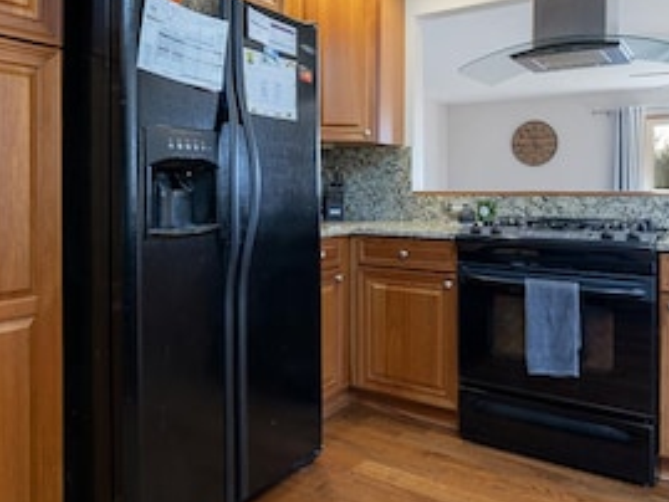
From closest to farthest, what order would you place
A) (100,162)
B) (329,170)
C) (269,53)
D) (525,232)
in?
(100,162) < (269,53) < (525,232) < (329,170)

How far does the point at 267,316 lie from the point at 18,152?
87 centimetres

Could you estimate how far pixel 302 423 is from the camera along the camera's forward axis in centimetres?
216

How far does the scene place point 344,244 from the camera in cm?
269

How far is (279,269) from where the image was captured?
6.41 ft

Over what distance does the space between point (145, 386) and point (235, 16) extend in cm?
107

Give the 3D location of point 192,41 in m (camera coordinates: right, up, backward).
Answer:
(-0.39, 0.59, -1.56)

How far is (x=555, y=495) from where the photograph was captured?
6.82 ft

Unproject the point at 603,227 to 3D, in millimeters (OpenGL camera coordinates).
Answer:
(1189, 124, -2538)

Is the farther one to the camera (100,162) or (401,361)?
(401,361)

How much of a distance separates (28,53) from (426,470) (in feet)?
6.22

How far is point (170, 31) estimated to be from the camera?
4.92 ft

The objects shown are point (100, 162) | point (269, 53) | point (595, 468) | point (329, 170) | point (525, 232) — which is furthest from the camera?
point (329, 170)

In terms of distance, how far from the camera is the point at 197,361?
1703mm

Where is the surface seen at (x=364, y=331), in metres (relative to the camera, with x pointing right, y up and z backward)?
(0.14, -0.35, -2.77)

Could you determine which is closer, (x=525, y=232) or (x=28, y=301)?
(x=28, y=301)

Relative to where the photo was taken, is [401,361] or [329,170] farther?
[329,170]

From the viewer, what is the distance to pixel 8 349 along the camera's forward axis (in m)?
1.49

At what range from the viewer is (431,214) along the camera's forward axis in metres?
3.15

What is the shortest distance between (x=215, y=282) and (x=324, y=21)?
1.62 meters

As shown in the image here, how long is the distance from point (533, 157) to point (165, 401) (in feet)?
20.2

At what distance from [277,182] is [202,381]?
643mm

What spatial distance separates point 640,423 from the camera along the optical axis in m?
2.11
